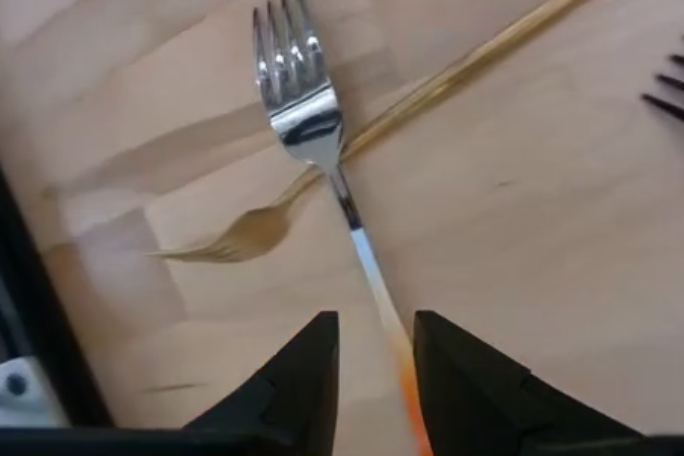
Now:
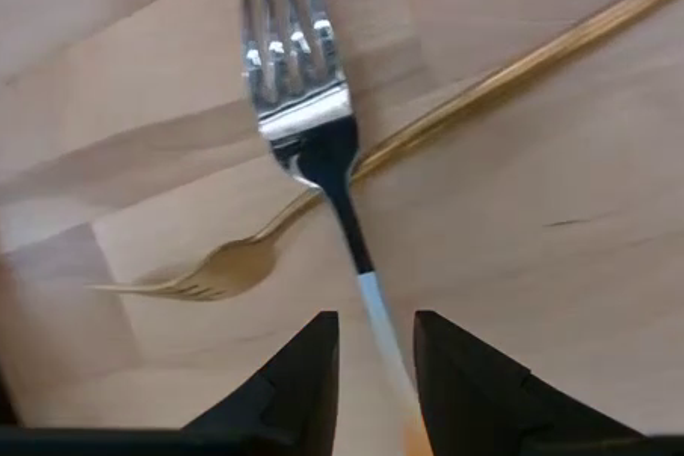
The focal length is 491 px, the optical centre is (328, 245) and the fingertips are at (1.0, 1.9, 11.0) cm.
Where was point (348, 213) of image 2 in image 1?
[340, 184]
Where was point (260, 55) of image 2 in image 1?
[268, 66]
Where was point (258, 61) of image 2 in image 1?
[267, 71]
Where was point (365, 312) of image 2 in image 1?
[359, 261]
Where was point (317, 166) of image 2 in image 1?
[315, 150]
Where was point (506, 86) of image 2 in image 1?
[454, 80]
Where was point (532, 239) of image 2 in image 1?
[482, 197]
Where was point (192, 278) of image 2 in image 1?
[222, 240]
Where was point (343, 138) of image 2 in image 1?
[333, 128]
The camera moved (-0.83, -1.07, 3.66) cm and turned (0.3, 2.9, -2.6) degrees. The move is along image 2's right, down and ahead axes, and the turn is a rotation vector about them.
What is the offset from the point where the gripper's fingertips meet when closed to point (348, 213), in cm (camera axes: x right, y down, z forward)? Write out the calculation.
Same point in image 1: (340, 184)
Lens distortion: small
Without the rotation = (340, 184) rotated by (-0.3, -2.9, 2.6) degrees = (318, 187)
Shift in x = 318 - 348 = -30 px
Pixels from centre = 318 - 328 = -10 px
Depth = (focal length × move right - pixels from centre × move ahead) / shift = (491 × (-0.83) - (-10) × 3.66) / (-30) = (-407.53 - (-36.6)) / (-30) = -370.93 / (-30) = 12.4 cm
Right of the camera = (x - centre x) × depth / focal length = (348 - 328) × 12.4 / 491 = 0.5 cm
Down from the camera = (y - centre y) × depth / focal length = (213 - 245) × 12.4 / 491 = -0.8 cm
Offset = (right, down, depth) - fingertips = (0.5, -0.8, 12.4) - (1.0, 1.9, 11.0) = (-0.5, -2.7, 1.4) cm
Would the fingertips close on that exact spot? no
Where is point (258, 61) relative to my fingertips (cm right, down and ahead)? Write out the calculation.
Same point in image 1: (267, 71)
Lens distortion: small
Without the rotation = (267, 71) rotated by (-0.3, -2.9, 2.6) degrees = (250, 69)
Shift in x = 250 - 258 = -8 px, too small to triangulate
Depth ≈ 12.0 cm
Right of the camera = (x - centre x) × depth / focal length = (258 - 328) × 12.0 / 491 = -1.7 cm
Down from the camera = (y - centre y) × depth / focal length = (61 - 245) × 12.0 / 491 = -4.5 cm
Offset = (right, down, depth) - fingertips = (-1.7, -4.5, 12.0) - (1.0, 1.9, 11.0) = (-2.7, -6.4, 1.0) cm
Would the fingertips close on that exact spot? no
